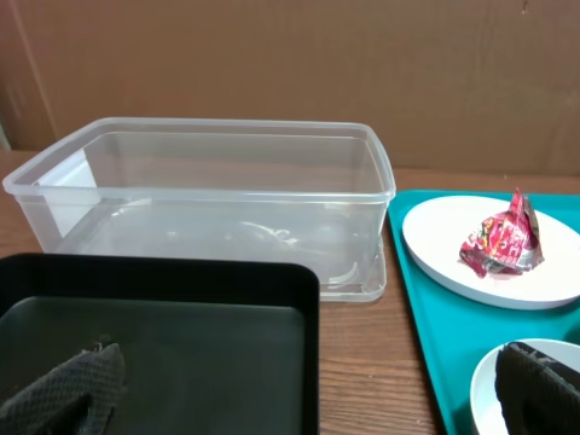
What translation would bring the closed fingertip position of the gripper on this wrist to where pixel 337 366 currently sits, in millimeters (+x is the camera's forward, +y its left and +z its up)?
(193, -31, -76)

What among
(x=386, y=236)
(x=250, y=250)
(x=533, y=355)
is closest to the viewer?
(x=533, y=355)

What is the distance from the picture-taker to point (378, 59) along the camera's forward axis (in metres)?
0.532

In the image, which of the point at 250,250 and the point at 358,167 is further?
the point at 358,167

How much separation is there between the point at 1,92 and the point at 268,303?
0.587 meters

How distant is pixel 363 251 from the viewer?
32.9 centimetres

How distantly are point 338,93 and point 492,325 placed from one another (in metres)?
0.377

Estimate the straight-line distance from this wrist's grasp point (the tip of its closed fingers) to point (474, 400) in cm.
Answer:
16.5

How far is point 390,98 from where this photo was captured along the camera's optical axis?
1.825ft

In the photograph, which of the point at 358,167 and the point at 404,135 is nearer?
the point at 358,167

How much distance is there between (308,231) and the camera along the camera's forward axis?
316mm

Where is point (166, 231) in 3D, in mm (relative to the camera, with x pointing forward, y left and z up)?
(324, 100, -11)

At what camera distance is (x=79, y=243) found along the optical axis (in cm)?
35.0

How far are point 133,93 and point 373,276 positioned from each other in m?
0.463

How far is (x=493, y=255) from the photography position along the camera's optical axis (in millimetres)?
333

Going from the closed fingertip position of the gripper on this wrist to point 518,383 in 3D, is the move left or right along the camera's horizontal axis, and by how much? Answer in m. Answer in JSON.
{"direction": "right", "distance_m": 0.046}

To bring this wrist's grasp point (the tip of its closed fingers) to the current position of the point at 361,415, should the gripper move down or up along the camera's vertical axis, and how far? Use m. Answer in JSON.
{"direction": "down", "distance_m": 0.096}

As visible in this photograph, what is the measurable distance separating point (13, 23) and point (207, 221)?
50.2cm

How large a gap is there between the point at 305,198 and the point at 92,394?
227mm

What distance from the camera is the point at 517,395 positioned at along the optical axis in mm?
84

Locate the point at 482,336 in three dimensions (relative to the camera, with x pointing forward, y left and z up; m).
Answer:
(0.306, -0.155, -0.096)

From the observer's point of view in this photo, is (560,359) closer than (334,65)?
Yes

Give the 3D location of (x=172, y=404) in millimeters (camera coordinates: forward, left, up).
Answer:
(260, 77, -122)

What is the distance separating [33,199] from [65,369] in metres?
0.299

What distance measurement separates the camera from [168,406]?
259 mm

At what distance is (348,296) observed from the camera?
0.343 metres

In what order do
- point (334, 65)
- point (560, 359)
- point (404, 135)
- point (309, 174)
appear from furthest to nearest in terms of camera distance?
1. point (404, 135)
2. point (334, 65)
3. point (309, 174)
4. point (560, 359)
